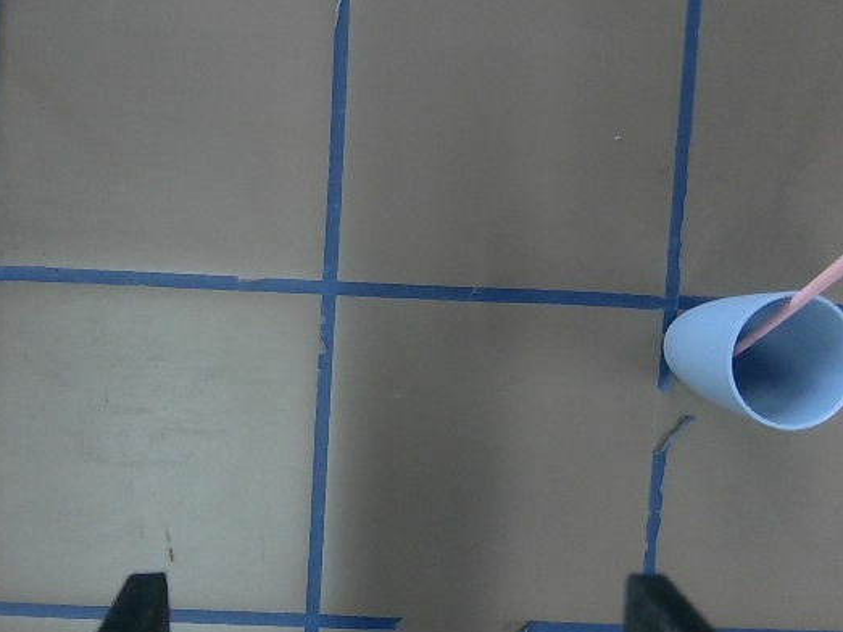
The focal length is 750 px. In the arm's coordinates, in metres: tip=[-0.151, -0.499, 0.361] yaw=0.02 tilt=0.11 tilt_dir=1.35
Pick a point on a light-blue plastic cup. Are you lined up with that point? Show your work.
Light-blue plastic cup: pixel (785, 381)
Where the gripper would land: (342, 399)
Error right in the image ≈ 0.281 m
Error up in the image ≈ 0.010 m
Image right, in the arm's axes = (cos(yaw), sin(yaw)) = (cos(0.02), sin(0.02)) = (1.000, 0.020)
Image up, in the arm's axes = (-sin(yaw), cos(yaw)) = (-0.020, 1.000)
Move = error right * image right + error up * image up = 0.281 * (1.000, 0.020) + 0.010 * (-0.020, 1.000) = (0.281, 0.016) m
Target = tip + move = (-0.151, -0.499) + (0.281, 0.016) = (0.130, -0.483) m
Length of the move = sqrt(0.281^2 + 0.016^2) = 0.281 m
Lined up (within 0.02 m)? 0.281 >= 0.02, so no
